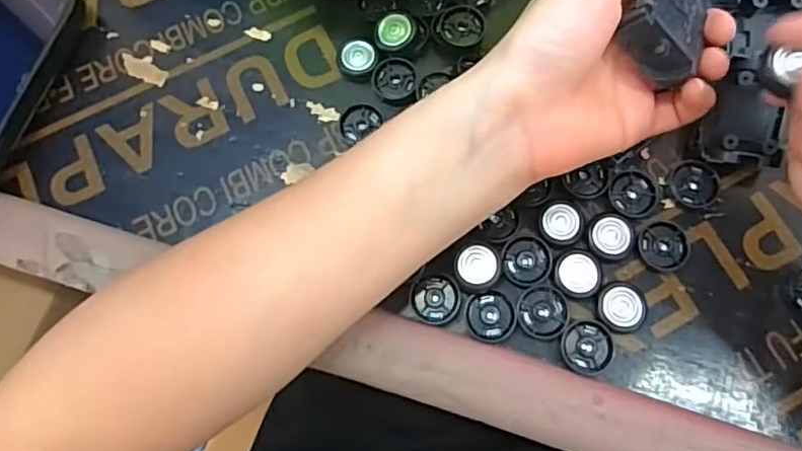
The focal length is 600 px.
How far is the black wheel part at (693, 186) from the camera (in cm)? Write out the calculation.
Endpoints: (667, 186), (718, 186)
True span ≈ 2.6 cm
Apparent span = 718 − 667 = 51 px
Distance from the camera = focal length × true span / apparent span = 600 × 2.6 / 51 = 30.6 cm
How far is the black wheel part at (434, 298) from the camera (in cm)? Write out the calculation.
Endpoints: (409, 301), (460, 301)
True span ≈ 2.4 cm
Apparent span = 460 − 409 = 51 px
Distance from the camera = focal length × true span / apparent span = 600 × 2.4 / 51 = 28.2 cm
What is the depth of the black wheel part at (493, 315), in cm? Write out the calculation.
Endpoints: (490, 292), (490, 342)
True span ≈ 2.4 cm
Apparent span = 342 − 292 = 50 px
Distance from the camera = focal length × true span / apparent span = 600 × 2.4 / 50 = 28.8 cm
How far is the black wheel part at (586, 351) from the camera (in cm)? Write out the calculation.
Endpoints: (586, 321), (586, 375)
True span ≈ 2.5 cm
Apparent span = 375 − 321 = 54 px
Distance from the camera = focal length × true span / apparent span = 600 × 2.5 / 54 = 27.8 cm
